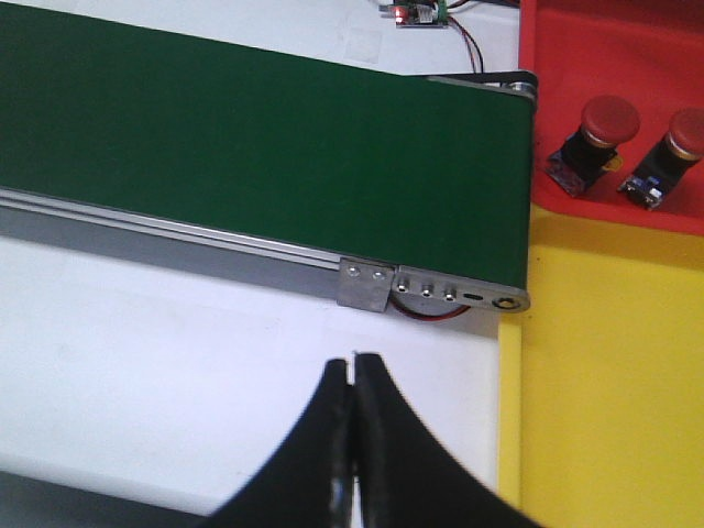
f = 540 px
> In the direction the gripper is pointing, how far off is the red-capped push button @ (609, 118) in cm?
27
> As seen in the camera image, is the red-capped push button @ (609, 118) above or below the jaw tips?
above
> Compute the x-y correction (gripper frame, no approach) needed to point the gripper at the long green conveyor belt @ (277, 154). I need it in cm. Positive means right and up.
(-5, +1)
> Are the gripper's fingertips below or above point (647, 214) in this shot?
below
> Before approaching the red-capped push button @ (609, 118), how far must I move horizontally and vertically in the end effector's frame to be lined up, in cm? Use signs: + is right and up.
(+17, +3)
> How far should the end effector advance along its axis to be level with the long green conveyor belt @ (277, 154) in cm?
25
